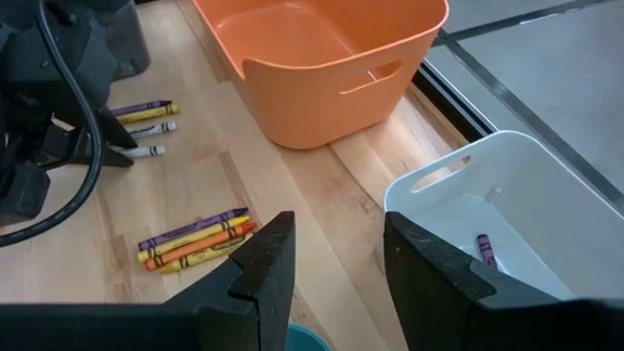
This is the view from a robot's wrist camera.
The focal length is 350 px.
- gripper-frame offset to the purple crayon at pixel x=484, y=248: right 13.1 centimeters / down 10.4 centimeters / forward 15.5 centimeters
